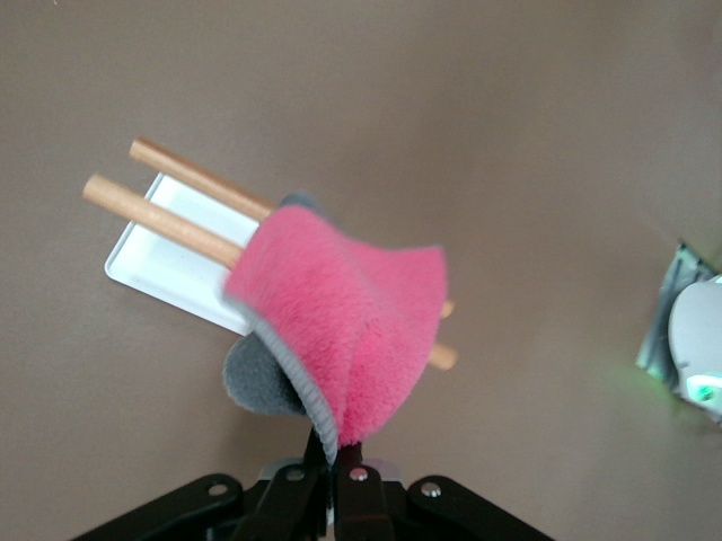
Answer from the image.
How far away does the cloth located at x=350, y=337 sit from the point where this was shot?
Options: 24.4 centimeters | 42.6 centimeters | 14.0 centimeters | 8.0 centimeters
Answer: 14.0 centimeters
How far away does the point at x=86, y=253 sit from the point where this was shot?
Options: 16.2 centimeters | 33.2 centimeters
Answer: 33.2 centimeters
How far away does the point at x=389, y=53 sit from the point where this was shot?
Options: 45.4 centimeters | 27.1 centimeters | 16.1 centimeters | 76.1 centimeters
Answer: 45.4 centimeters
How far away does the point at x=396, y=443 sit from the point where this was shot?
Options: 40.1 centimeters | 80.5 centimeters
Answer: 40.1 centimeters
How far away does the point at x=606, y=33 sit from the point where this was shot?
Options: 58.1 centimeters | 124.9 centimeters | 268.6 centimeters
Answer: 58.1 centimeters
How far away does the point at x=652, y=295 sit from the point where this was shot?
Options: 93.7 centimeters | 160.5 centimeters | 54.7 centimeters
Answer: 54.7 centimeters
